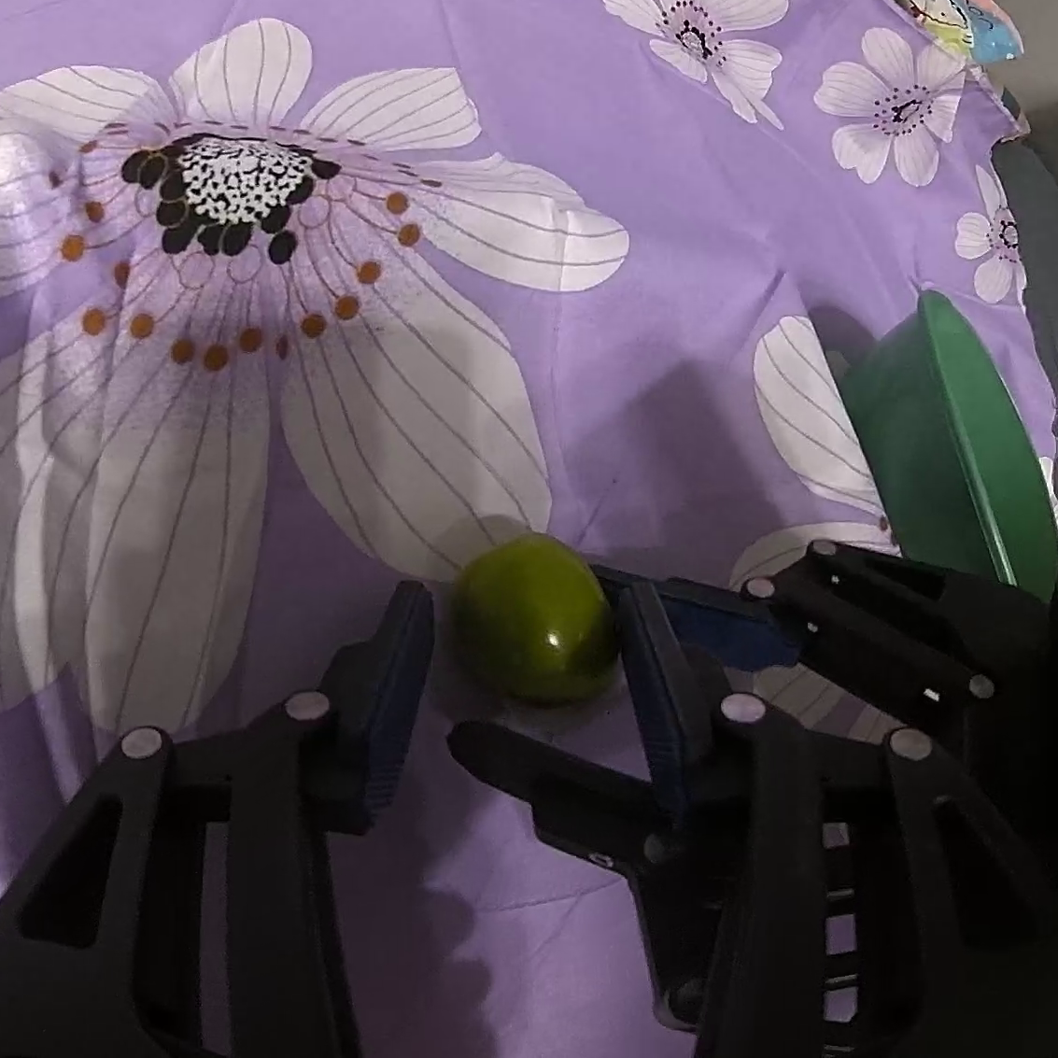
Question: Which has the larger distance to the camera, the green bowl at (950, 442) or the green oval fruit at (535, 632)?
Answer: green bowl

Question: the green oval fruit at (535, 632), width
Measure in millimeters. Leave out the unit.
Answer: 35

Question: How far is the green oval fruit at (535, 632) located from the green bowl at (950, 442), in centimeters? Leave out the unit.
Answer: 17.3

